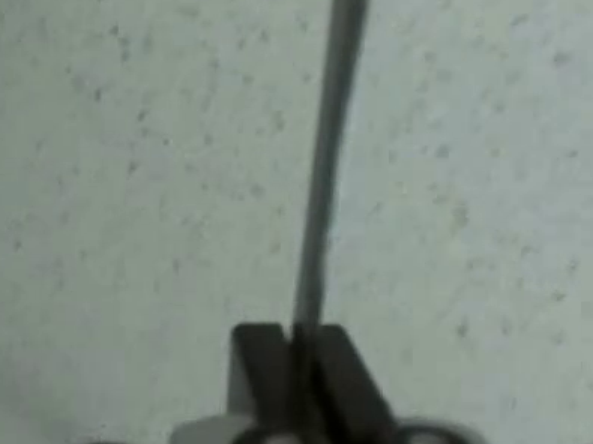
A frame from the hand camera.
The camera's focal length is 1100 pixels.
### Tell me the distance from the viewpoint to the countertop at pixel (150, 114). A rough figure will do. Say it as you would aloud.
three hundred six millimetres

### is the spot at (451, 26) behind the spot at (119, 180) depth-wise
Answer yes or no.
no

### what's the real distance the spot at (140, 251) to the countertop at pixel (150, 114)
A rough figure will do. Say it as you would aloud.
forty-nine millimetres

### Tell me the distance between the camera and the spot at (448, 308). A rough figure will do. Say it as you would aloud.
three hundred ten millimetres

